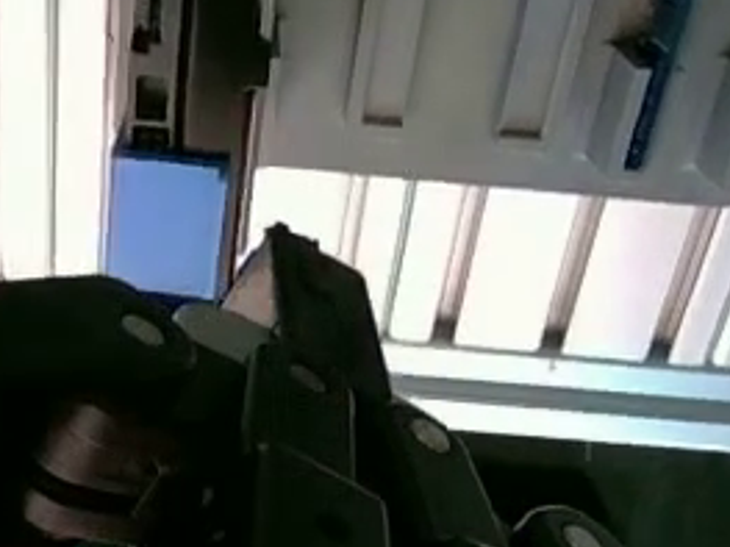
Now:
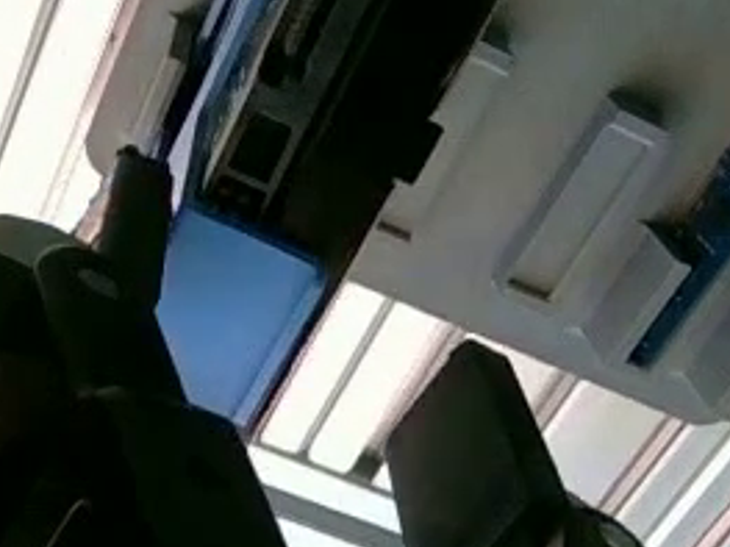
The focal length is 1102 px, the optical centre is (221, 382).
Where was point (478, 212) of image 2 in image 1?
[455, 82]
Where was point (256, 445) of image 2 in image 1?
hidden
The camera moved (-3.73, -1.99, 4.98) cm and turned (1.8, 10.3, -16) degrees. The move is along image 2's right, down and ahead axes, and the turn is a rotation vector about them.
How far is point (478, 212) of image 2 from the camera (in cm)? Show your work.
In image 1: (455, 82)
Lens distortion: small
Corrected for the turn = (455, 82) rotated by (-1.8, -10.3, 16) degrees = (321, 172)
Parallax in x = 321 − 478 = -157 px
Pixels from centre = 321 − 221 = 100 px
Depth = (focal length × move right − pixels from centre × move ahead) ÷ parallax = (1102 × (-3.73) − 100 × 4.98) ÷ (-157) = (-4110.46 − 498) ÷ (-157) = -4608.46 ÷ (-157) = 29.4 cm
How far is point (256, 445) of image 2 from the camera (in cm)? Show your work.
In image 1: hidden, so can't triangulate
Depth by eye ≈ 34.7 cm
